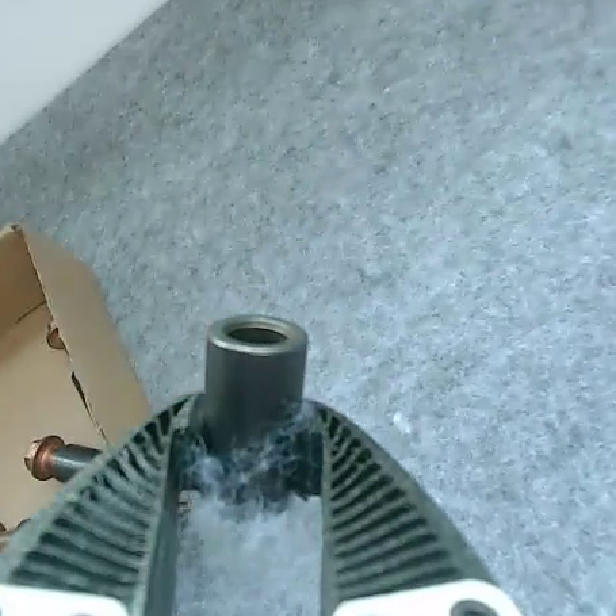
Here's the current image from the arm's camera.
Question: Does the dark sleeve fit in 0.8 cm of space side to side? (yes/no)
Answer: no

